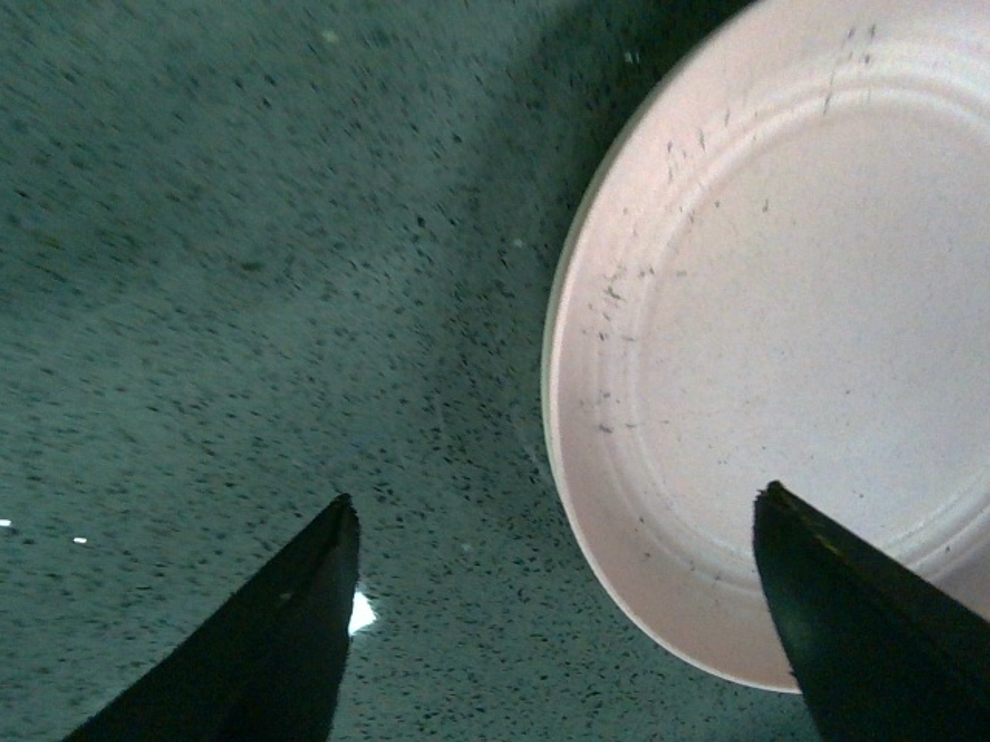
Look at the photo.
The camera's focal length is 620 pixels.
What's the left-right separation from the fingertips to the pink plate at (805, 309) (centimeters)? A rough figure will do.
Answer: right by 9 cm
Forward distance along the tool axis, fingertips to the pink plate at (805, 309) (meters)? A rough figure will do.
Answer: 0.11 m
